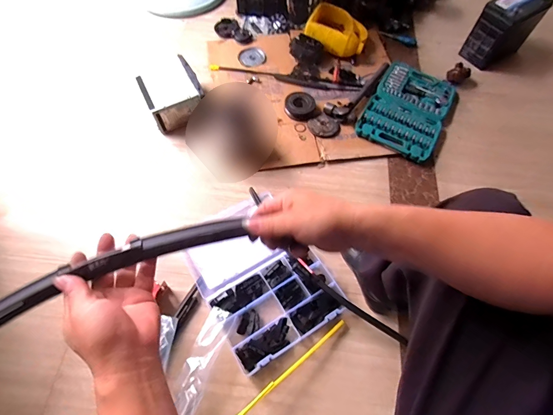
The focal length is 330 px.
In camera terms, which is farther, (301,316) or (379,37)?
(379,37)

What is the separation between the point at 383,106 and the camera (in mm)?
1132

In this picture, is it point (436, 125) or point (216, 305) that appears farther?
point (436, 125)

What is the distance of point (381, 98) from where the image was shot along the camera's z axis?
1150mm

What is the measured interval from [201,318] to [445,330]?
0.572m

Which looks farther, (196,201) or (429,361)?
(196,201)

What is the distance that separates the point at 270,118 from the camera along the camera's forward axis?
987mm

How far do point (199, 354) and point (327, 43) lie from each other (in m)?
1.114

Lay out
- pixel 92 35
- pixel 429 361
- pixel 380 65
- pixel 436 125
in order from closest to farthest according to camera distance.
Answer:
pixel 429 361, pixel 436 125, pixel 380 65, pixel 92 35

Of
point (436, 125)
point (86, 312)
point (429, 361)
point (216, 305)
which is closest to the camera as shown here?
point (86, 312)

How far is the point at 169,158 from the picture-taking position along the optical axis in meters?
1.090

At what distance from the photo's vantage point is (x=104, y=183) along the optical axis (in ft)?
3.527

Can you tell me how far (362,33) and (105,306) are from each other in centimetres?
132.5

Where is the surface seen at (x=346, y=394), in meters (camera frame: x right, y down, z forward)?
(0.164, 0.439, 0.768)

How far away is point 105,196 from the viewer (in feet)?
3.410

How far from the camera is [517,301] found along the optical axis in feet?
1.089

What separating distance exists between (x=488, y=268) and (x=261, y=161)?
2.563ft

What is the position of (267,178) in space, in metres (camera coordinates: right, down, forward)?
(-0.029, -0.091, 1.015)

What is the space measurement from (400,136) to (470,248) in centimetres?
83.6

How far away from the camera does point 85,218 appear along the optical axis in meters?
0.986

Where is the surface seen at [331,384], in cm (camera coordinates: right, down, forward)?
(13.0, 41.9, 77.6)

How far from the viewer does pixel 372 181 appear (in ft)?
3.410

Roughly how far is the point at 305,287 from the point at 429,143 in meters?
0.647
